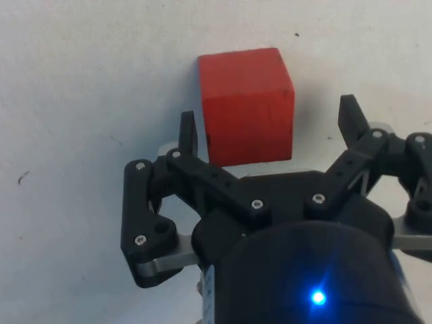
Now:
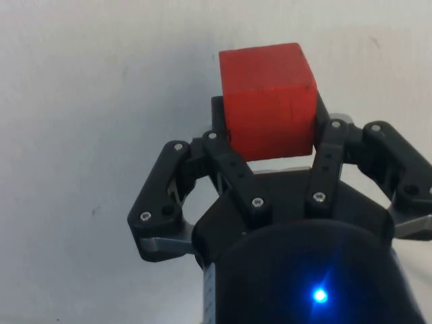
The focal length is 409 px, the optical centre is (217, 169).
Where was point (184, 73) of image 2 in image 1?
out of view
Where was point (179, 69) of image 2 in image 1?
out of view
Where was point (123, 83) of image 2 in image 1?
out of view
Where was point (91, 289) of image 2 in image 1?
[29, 285]
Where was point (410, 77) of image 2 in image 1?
out of view
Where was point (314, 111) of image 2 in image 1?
moved
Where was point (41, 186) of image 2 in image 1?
out of view
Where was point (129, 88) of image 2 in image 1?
out of view
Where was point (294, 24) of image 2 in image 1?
out of view
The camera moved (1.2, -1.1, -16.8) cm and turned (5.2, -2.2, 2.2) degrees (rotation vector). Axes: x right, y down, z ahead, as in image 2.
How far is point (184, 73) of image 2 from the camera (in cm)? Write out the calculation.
In image 1: out of view, so can't triangulate
Estimated depth ≈ 38.3 cm
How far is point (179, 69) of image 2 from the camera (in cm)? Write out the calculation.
In image 1: out of view, so can't triangulate
Estimated depth ≈ 38.0 cm
